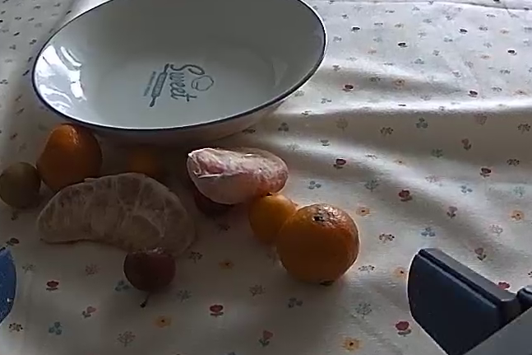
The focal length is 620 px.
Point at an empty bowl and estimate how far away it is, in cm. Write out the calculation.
Position in the image: (109, 88)
Opposite edges: (33, 86), (326, 37)
Span in the image = √((326 − 33)² + (86 − 37)²) = 297 px
Real span ≈ 20.0 cm
Depth = focal length × real span ÷ span in the image = 620 × 20.0 ÷ 297 = 41.8 cm
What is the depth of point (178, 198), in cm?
32.1
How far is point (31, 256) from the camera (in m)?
0.321
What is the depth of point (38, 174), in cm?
35.5
